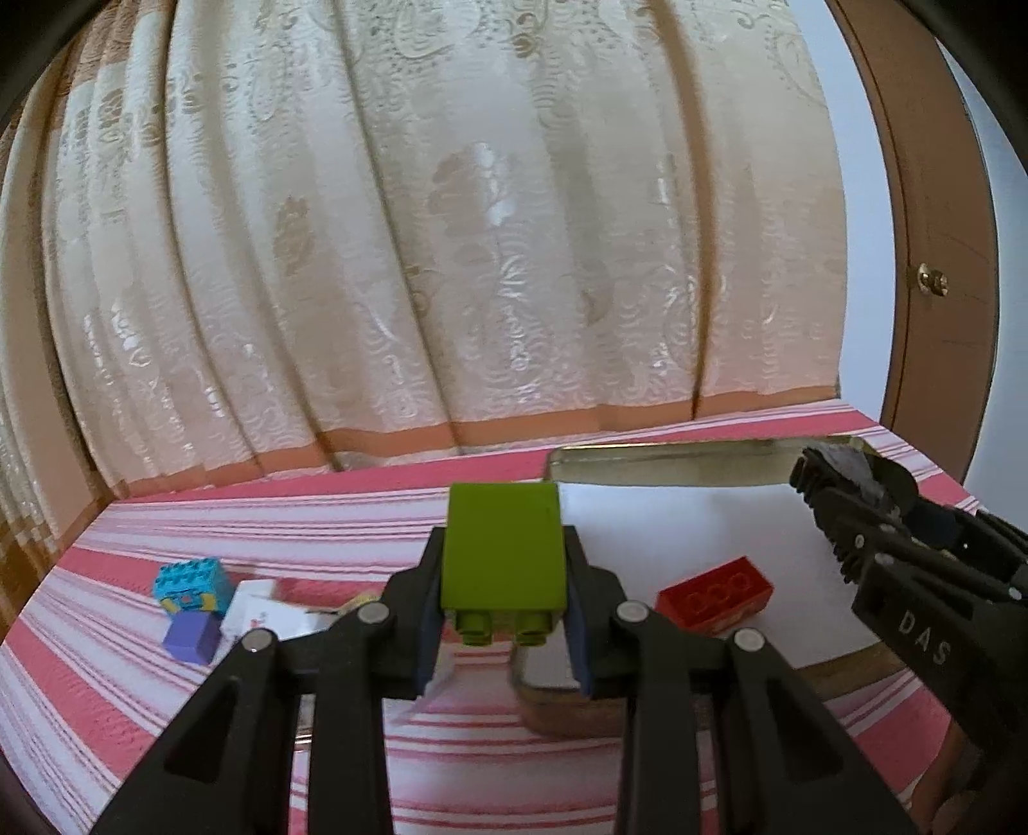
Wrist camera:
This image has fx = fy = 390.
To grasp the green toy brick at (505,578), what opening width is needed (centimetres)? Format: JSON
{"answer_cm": 3}
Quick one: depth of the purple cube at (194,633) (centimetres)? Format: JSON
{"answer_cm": 19}
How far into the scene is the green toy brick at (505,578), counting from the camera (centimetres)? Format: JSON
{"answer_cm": 9}
